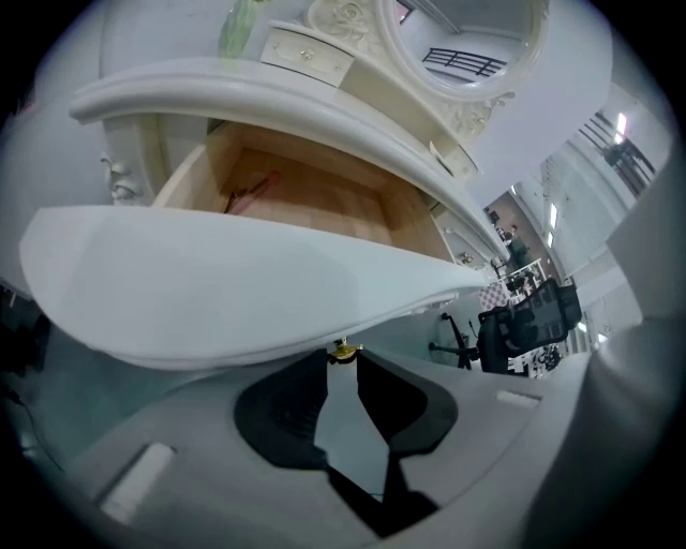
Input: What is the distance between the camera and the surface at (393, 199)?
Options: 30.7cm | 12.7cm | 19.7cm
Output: 30.7cm
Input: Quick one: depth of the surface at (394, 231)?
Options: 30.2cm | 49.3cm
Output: 30.2cm
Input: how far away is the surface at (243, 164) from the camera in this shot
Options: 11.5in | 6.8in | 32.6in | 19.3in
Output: 6.8in
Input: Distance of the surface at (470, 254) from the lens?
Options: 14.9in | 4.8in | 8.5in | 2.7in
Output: 14.9in
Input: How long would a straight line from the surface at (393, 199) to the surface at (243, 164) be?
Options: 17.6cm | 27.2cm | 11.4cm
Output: 27.2cm
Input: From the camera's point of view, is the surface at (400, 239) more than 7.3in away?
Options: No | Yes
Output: Yes
